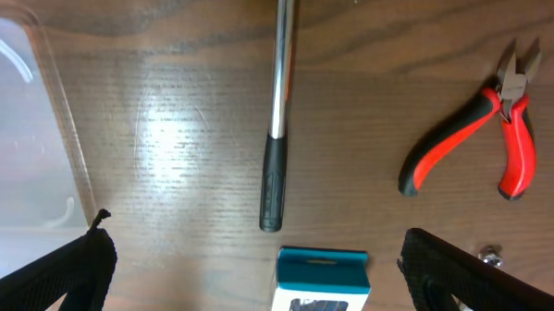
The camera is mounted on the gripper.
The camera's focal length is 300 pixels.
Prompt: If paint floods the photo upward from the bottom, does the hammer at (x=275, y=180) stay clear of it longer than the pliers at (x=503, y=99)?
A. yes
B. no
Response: B.

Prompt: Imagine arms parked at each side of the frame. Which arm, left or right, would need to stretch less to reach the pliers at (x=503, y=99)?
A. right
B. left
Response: A.

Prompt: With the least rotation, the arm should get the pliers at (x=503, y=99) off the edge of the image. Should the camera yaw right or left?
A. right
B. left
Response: B.

